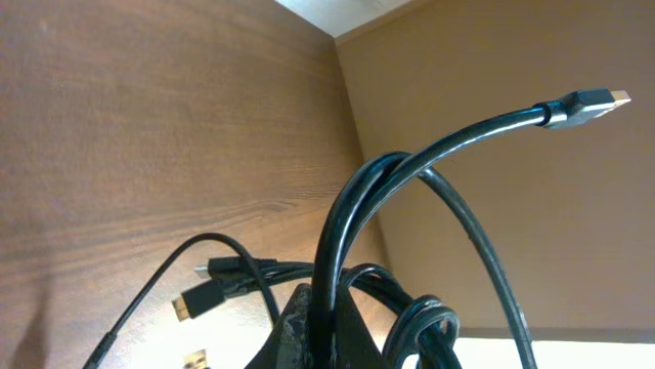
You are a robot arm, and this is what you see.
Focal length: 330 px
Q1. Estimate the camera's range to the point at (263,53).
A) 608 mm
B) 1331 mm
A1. A

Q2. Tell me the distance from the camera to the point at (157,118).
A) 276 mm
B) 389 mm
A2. B

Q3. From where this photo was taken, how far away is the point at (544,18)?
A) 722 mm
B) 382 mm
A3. A

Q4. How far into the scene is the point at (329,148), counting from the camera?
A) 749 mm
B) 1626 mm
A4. A

